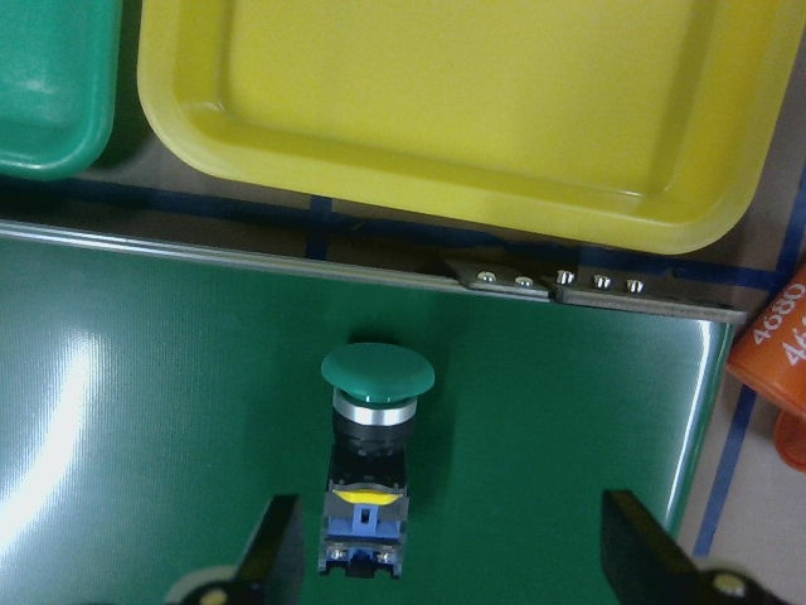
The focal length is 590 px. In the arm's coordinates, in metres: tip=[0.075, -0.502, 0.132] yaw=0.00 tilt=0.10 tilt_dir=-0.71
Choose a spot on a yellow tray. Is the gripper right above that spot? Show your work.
Yellow tray: at (611, 122)
Where the gripper would land: (422, 420)
Offset right in the picture ≈ 0.096 m
Offset up in the picture ≈ 0.117 m
Picture right, in the arm's axes = (cos(yaw), sin(yaw)) = (cos(0.00), sin(0.00)) = (1.000, 0.000)
Picture up, in the arm's axes = (-sin(yaw), cos(yaw)) = (0.000, 1.000)
Move = offset right * picture right + offset up * picture up = 0.096 * (1.000, 0.000) + 0.117 * (0.000, 1.000) = (0.096, 0.117) m
Goal = tip + move = (0.075, -0.502) + (0.096, 0.117) = (0.171, -0.385) m
Distance to move = sqrt(0.096^2 + 0.117^2) = 0.151 m
Lined up (within 0.02 m)? 0.151 >= 0.02, so no
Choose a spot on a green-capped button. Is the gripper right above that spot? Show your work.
Green-capped button: at (375, 372)
Where the gripper would land: (422, 420)
Offset right in the picture ≈ -0.018 m
Offset up in the picture ≈ 0.025 m
Picture right, in the arm's axes = (cos(yaw), sin(yaw)) = (cos(0.00), sin(0.00)) = (1.000, 0.000)
Picture up, in the arm's axes = (-sin(yaw), cos(yaw)) = (0.000, 1.000)
Move = offset right * picture right + offset up * picture up = -0.018 * (1.000, 0.000) + 0.025 * (0.000, 1.000) = (-0.018, 0.025) m
Goal = tip + move = (0.075, -0.502) + (-0.018, 0.025) = (0.057, -0.477) m
Distance to move = sqrt((-0.018)^2 + 0.025^2) = 0.031 m
Lined up (within 0.02 m)? 0.031 >= 0.02, so no
